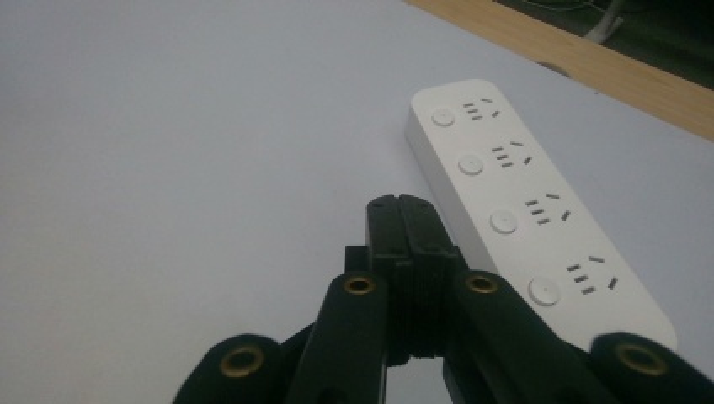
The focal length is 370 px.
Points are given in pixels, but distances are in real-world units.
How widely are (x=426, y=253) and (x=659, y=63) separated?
5.638ft

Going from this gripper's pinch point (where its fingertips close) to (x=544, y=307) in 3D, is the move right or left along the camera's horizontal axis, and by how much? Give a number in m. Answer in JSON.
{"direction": "right", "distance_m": 0.083}

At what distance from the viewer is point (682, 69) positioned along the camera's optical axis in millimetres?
1292

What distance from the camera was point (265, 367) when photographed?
0.056m

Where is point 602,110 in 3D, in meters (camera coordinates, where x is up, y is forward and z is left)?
(0.074, 0.293, -0.198)

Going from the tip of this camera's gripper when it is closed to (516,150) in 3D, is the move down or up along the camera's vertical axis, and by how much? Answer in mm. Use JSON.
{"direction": "up", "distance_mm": 39}

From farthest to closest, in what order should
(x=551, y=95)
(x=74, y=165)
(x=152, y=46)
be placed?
1. (x=152, y=46)
2. (x=551, y=95)
3. (x=74, y=165)

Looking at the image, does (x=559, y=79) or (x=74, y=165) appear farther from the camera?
(x=559, y=79)

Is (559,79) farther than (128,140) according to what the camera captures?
Yes

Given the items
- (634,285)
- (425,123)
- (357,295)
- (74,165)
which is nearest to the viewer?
(357,295)

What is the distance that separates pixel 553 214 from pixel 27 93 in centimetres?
41.1

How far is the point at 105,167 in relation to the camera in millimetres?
263

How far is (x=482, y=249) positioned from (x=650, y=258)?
118 millimetres

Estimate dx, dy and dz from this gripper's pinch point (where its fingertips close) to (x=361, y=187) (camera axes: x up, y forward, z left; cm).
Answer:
(1.6, 14.1, 0.6)

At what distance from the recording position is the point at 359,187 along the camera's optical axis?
25.3 centimetres

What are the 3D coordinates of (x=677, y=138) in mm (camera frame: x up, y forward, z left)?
(48, 278, -246)

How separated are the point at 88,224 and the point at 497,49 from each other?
35.6cm

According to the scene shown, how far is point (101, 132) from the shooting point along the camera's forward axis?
28.2 cm

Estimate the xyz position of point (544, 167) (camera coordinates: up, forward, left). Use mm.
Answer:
(21, 223, -115)

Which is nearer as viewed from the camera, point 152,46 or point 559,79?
point 559,79

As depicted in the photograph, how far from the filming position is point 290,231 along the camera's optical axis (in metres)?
0.235

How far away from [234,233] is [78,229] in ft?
0.336

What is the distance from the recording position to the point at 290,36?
347 millimetres

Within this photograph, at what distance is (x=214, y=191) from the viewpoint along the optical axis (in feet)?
0.828

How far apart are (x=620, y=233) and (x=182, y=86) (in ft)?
1.142

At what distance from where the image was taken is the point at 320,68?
322 millimetres

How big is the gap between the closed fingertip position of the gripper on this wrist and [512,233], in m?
0.116
